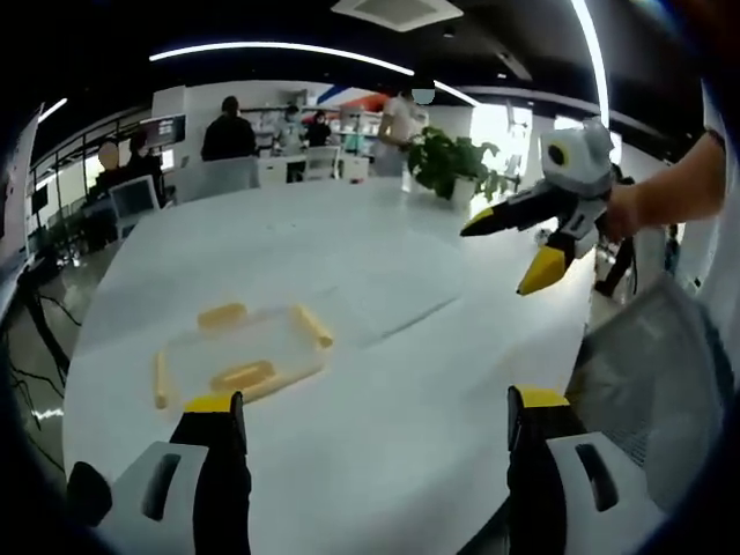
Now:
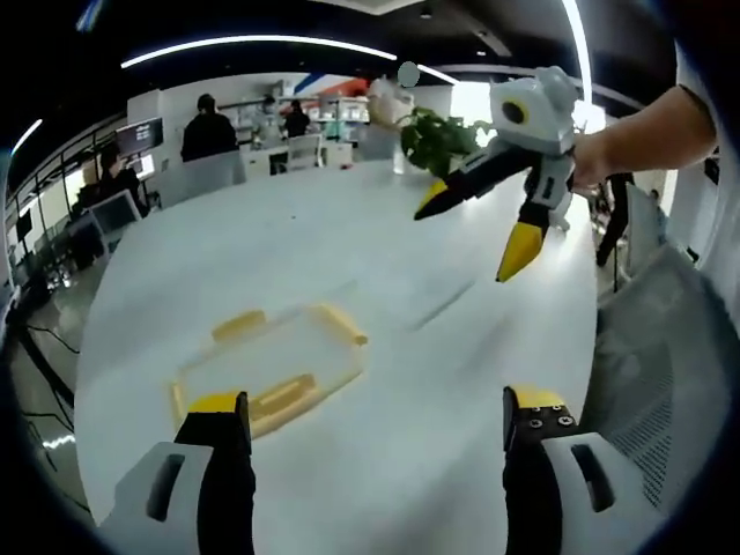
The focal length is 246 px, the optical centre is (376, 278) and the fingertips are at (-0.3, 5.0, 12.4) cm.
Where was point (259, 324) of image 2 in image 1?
[240, 318]
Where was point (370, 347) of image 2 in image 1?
[334, 349]
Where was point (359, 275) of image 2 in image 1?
[341, 283]
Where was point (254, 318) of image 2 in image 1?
[237, 312]
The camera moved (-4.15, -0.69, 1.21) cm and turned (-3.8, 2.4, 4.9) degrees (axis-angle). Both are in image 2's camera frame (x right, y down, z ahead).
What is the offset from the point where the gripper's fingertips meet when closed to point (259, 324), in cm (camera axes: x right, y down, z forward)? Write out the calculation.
Match in image 1: (240, 318)
Lens distortion: too large to triangulate
Depth ≈ 23.7 cm
Right of the camera ≈ -12.4 cm
Down from the camera ≈ 4.9 cm
From the fingertips = (right, down, depth) - fingertips = (-12.4, 4.9, 23.7) - (-0.3, 5.0, 12.4) = (-12.1, -0.1, 11.3) cm
If I closed now, would that point be between the fingertips? no
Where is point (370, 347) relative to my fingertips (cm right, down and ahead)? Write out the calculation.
Match in image 1: (334, 349)
Lens distortion: small
With the camera's turn undone = (334, 349) rotated by (3.8, -2.4, -4.9) degrees = (330, 336)
Shift in x = 330 - 370 = -40 px
Pixels from centre = 330 - 376 = -46 px
Depth = (focal length × move right - pixels from centre × move ahead) / shift = (246 × (-4.15) - (-46) × 1.21) / (-40) = (-1020.9 - (-55.66)) / (-40) = -965.24 / (-40) = 24.1 cm
Right of the camera = (x - centre x) × depth / focal length = (370 - 376) × 24.1 / 246 = -0.6 cm
Down from the camera = (y - centre y) × depth / focal length = (347 - 278) × 24.1 / 246 = 6.8 cm
From the fingertips = (right, down, depth) - fingertips = (-0.6, 6.8, 24.1) - (-0.3, 5.0, 12.4) = (-0.3, 1.8, 11.7) cm
If I closed now, would that point be between the fingertips? no
